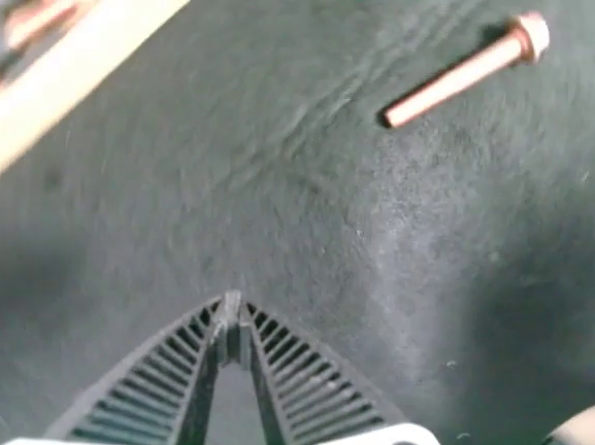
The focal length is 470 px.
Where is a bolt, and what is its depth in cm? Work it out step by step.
Location: (465, 71)
Endpoints: (404, 124), (546, 24)
Size in the image = sqrt((546 - 404)**2 + (124 - 24)**2) = 174 px
Actual size ~ 7.3 cm
Distance = focal length * actual size / size in the image = 470 * 7.3 / 174 = 19.7 cm
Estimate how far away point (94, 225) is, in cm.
20.8
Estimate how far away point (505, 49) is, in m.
0.20
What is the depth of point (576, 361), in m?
0.22
